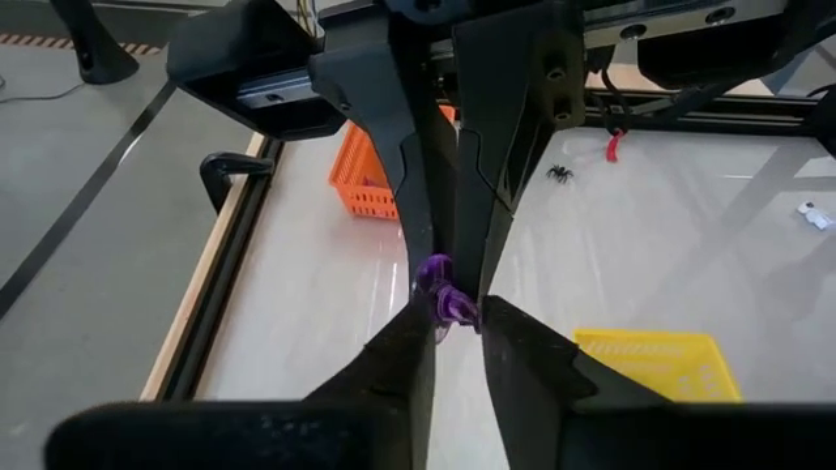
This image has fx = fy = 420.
[request] is the orange basket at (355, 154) on the gripper's right side
[reply] no
[request] is the black spider on the gripper's right side
[reply] yes
[request] What is the distance between the camera and the orange basket? Measure in mm.
[reply] approx. 477 mm
[request] How far must I push the gripper forward so the fingertips line up with the black spider? Measure in mm.
[reply] approx. 413 mm
